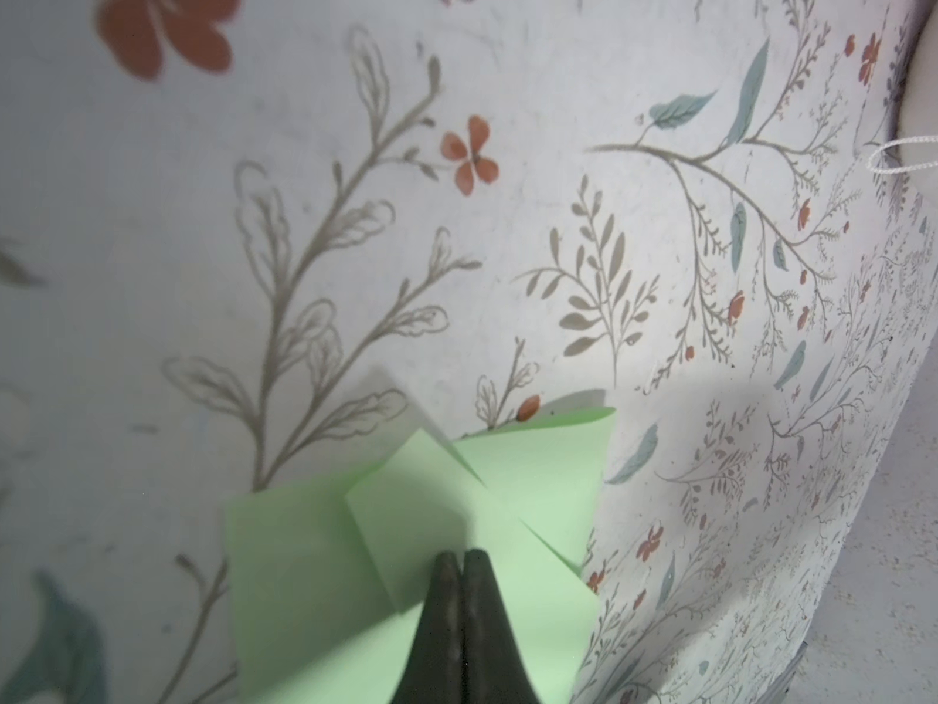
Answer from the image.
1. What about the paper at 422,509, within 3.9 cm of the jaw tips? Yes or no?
yes
